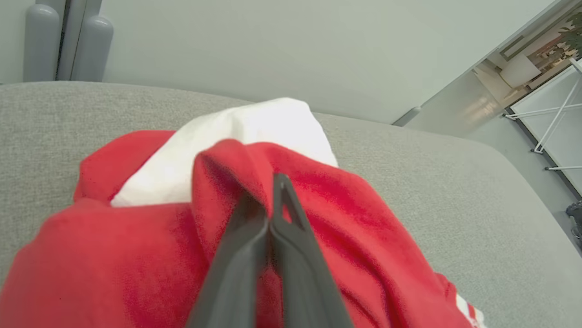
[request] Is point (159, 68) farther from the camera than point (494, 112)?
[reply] nope
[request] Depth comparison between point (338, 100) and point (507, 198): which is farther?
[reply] point (338, 100)
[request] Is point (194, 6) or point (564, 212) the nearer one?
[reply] point (194, 6)
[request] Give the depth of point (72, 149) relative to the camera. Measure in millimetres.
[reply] 200mm
